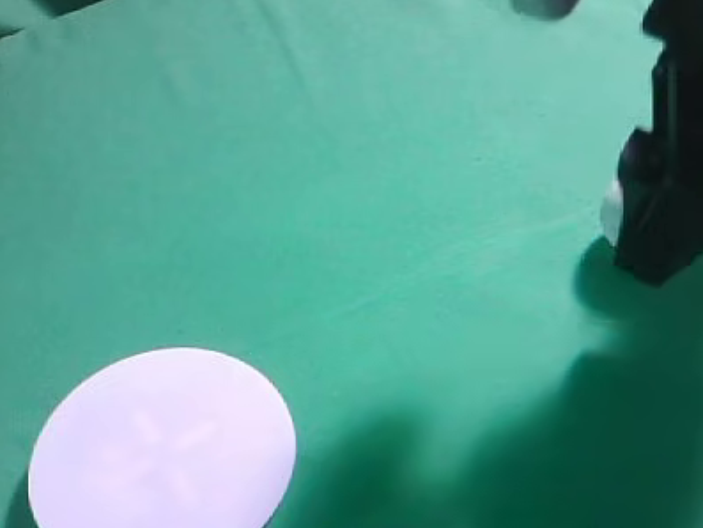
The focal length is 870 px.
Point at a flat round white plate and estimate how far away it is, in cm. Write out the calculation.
Position in the image: (163, 463)
Edge pixels: (30, 465), (293, 465)
Apparent span = 293 - 30 = 263 px
Actual span ≈ 11.8 cm
Distance from the camera = focal length * actual span / apparent span = 870 * 11.8 / 263 = 39.0 cm
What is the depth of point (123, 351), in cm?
43.7
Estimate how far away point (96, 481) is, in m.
0.383
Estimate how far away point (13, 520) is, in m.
0.391
